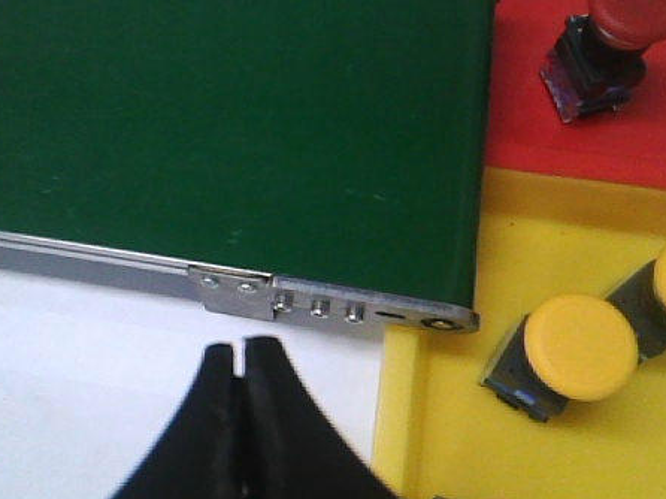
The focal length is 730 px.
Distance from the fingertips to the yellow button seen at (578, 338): 19.0 centimetres.
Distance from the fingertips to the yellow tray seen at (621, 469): 26.8 centimetres.
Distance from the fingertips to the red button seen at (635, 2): 27.8 centimetres.
